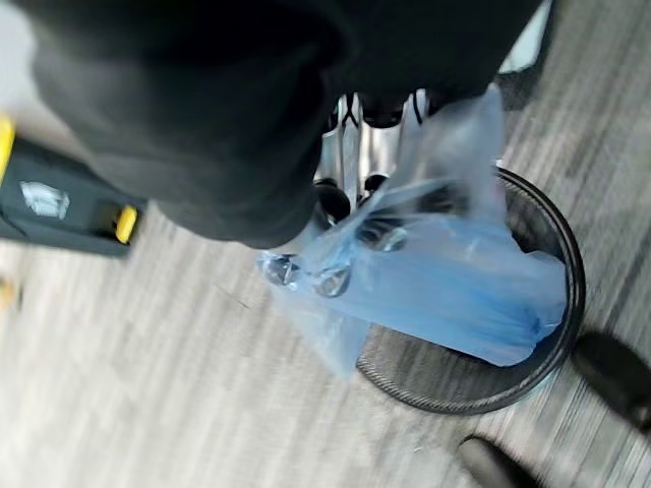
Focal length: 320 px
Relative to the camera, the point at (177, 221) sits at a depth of 7.6 cm.
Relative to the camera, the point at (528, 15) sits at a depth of 7.8 cm.
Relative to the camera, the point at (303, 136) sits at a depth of 6.5 cm.
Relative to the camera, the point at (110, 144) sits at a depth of 5.2 cm.
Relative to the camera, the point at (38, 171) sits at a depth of 91.3 cm.
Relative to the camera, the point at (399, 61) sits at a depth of 6.1 cm.
